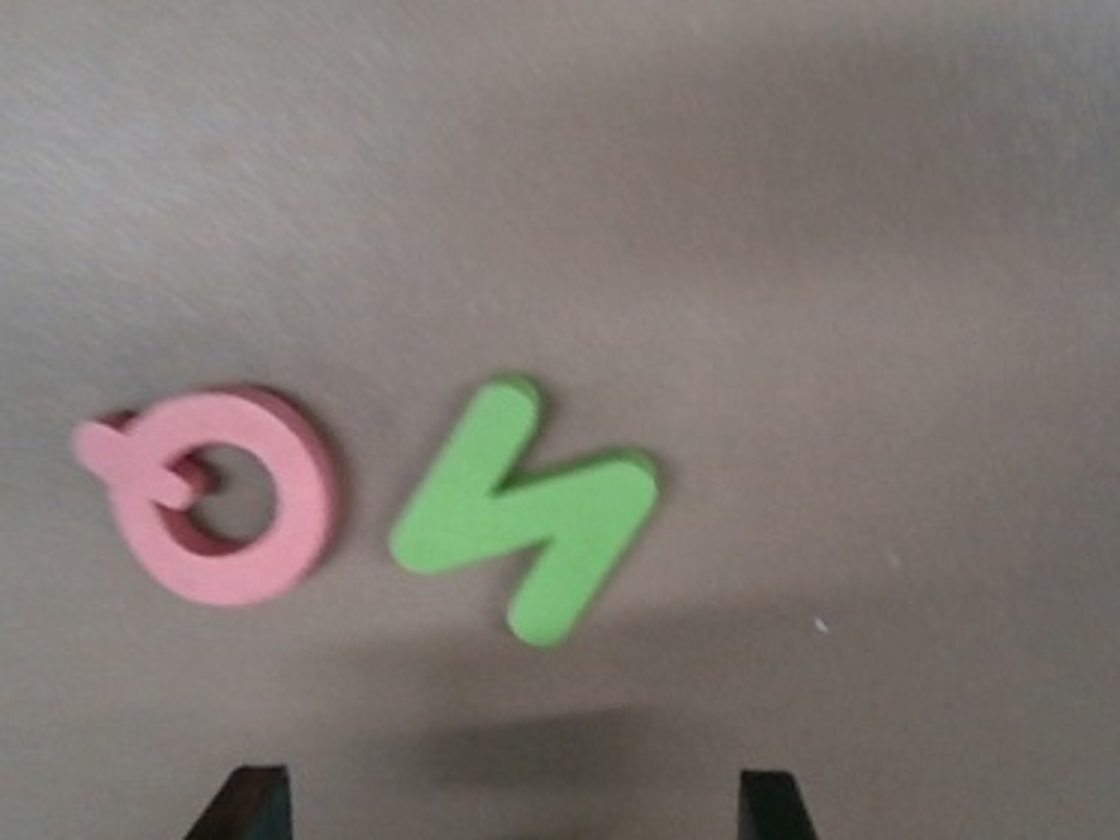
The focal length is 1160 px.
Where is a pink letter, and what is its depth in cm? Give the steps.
Pixel: (138, 455)
Edges: (116, 528), (331, 467)
Size in the image = √((331 - 116)² + (528 - 467)²) = 223 px
Real size ≈ 3.4 cm
Distance = focal length × real size / size in the image = 1160 × 3.4 / 223 = 17.7 cm
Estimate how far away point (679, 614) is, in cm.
17.9
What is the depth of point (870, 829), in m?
0.186
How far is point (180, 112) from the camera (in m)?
0.166
